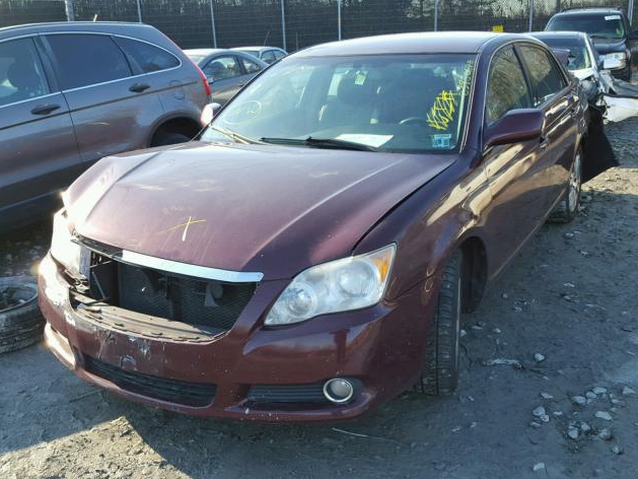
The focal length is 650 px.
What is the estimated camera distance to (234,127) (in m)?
3.92

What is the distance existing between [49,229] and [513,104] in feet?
13.0

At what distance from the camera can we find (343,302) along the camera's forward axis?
7.92 feet

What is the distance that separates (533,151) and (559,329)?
3.57 ft

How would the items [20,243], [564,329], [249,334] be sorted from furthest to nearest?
[20,243] > [564,329] > [249,334]

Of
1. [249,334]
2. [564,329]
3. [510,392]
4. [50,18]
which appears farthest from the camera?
[50,18]

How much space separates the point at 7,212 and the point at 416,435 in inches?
135

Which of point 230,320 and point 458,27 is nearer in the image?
point 230,320

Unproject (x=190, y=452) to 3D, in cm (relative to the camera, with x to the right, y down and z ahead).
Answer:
(-55, 91, 276)

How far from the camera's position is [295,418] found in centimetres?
245

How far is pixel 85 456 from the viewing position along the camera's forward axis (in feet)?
9.05

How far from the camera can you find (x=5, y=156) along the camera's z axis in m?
4.62

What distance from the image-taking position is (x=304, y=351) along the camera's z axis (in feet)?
7.76

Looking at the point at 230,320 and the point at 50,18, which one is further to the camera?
the point at 50,18

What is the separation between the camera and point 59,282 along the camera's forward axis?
9.63 feet

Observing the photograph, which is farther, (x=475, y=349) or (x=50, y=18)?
(x=50, y=18)

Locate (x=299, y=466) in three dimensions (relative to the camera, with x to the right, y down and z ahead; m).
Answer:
(-0.08, 0.93, 2.66)

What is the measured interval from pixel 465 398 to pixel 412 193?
105 cm

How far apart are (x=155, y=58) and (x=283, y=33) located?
57.3 feet

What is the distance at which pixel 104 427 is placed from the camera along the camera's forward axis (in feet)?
9.67

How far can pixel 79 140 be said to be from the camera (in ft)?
16.7

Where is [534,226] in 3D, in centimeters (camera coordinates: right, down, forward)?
(139, -8, 419)

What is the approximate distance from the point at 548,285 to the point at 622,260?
81 cm
